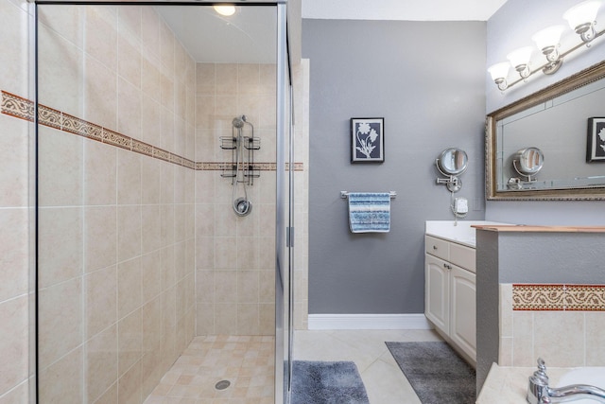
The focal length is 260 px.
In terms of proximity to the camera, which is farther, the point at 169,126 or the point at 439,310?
the point at 439,310

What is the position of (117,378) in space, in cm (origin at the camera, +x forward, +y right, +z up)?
(115, -83, -79)

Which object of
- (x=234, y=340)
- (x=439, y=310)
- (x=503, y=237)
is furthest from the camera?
(x=439, y=310)

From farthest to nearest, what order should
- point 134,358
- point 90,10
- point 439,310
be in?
point 439,310 > point 134,358 > point 90,10

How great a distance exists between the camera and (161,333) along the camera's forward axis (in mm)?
1398

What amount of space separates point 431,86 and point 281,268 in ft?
6.96

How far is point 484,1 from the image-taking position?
80.1 inches

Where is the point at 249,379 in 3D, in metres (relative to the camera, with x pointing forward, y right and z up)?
(1.35, -0.28, -0.94)

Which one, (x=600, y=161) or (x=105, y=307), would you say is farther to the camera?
(x=600, y=161)

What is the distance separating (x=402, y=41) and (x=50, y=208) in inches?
102

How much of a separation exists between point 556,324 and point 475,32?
2.44 m

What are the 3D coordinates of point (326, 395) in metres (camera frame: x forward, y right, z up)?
(1.44, 0.14, -1.08)

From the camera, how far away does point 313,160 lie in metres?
2.21

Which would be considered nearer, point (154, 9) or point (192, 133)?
point (154, 9)

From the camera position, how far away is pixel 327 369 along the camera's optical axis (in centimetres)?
166

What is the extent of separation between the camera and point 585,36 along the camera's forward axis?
1.43m

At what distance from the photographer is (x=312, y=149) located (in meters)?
2.21

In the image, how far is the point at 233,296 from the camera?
1518mm

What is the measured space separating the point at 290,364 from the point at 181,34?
6.27ft

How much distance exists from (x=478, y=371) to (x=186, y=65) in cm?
193

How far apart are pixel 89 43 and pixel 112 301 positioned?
3.50 feet

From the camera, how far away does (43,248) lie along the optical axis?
87cm

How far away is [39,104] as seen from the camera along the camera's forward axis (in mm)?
858
